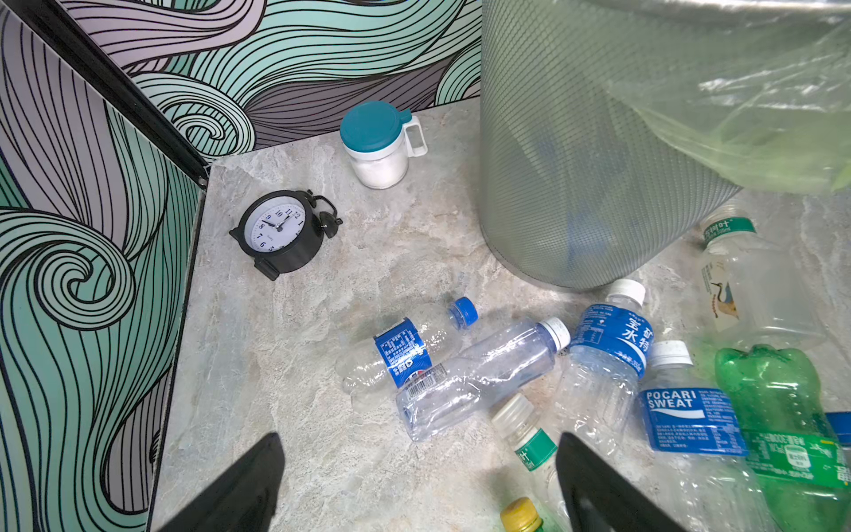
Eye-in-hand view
Prompt: Taking leftward in the camera view as positive, is the sideways position of the black alarm clock at (279, 229) minus that of the gripper positive or negative?
Response: Positive

Prompt: Does the right side of the frame lie nearer to the black alarm clock at (279, 229) than the left side does?
Response: No

